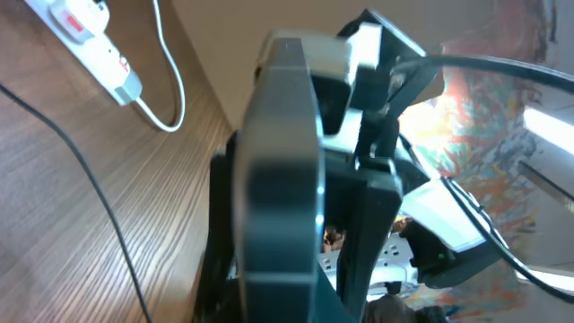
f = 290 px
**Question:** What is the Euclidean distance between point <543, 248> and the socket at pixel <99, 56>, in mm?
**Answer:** 4160 millimetres

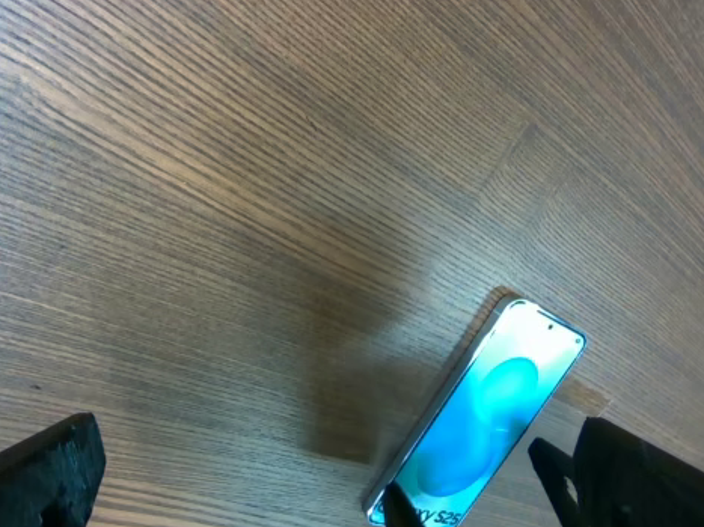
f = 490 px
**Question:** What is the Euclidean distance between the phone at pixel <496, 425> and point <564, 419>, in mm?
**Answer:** 64 millimetres

